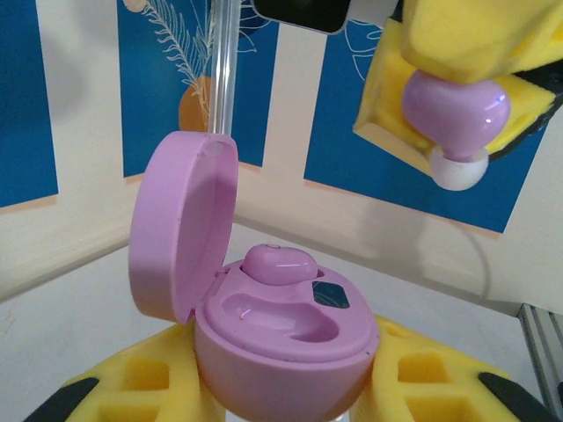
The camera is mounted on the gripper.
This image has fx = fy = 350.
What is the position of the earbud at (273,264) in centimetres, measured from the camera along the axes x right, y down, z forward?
(-0.2, 1.4, 9.0)
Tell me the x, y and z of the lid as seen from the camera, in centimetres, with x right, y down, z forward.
(-2.0, 0.7, 6.1)
